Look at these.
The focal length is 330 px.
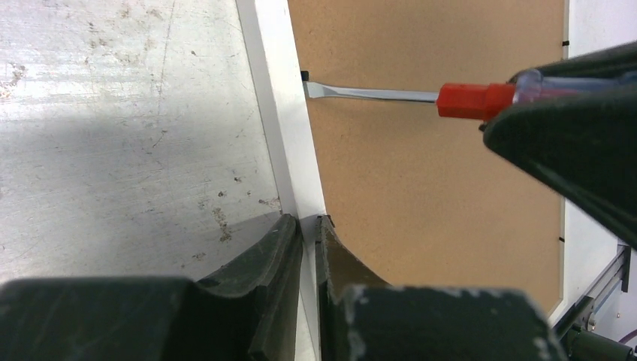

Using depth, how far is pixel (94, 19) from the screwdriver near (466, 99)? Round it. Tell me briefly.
I'd say 12 cm.
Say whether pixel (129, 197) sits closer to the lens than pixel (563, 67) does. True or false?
false
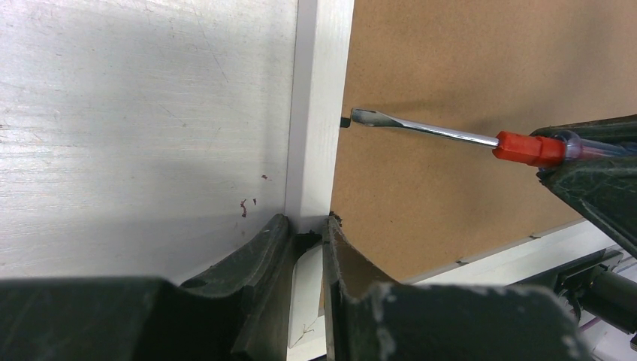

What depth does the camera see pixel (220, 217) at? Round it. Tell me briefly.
Roughly 14 cm from the viewpoint.
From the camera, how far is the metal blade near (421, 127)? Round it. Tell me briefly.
Roughly 15 cm.
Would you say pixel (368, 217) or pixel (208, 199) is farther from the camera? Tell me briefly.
That would be pixel (368, 217).
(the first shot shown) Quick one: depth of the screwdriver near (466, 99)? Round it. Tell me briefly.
Its depth is about 10 cm.
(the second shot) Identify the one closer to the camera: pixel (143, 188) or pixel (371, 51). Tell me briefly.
Going with pixel (143, 188).
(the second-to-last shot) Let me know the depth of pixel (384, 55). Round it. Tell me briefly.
18 cm, roughly.
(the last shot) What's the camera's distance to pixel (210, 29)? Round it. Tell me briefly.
11 cm.
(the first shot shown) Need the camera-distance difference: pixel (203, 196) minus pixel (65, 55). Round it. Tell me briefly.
3 cm.
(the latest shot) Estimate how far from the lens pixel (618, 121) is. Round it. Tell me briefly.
Approximately 13 cm.
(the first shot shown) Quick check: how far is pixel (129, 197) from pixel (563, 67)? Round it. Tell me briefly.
Best guess: 15 cm.
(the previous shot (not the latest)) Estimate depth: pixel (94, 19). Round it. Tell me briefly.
11 cm.
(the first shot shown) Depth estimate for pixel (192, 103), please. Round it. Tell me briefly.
13 cm.
